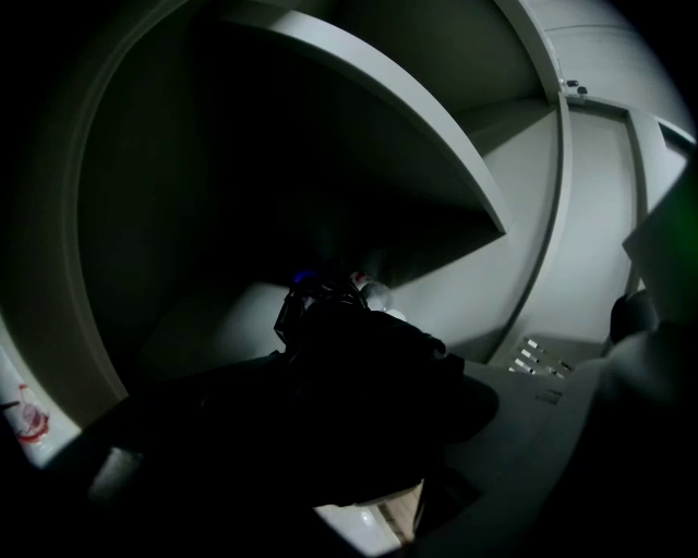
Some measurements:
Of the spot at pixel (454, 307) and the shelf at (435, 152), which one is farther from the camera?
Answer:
It's the spot at pixel (454, 307).
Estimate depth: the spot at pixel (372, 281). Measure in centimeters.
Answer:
The depth is 27.9 centimeters.
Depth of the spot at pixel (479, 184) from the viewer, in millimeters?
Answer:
Roughly 95 millimeters.
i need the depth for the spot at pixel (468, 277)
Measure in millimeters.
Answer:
That's 168 millimeters.
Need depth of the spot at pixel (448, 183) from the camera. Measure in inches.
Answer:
4.9 inches from the camera.
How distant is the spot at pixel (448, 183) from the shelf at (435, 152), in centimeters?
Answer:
It's about 4.3 centimeters.
